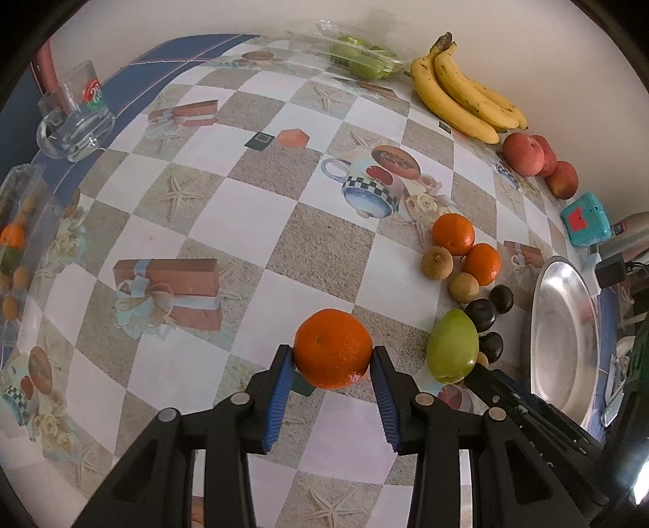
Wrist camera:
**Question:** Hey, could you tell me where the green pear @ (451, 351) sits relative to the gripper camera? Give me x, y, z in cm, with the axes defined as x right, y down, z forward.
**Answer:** (8.0, 4.3, 14.6)

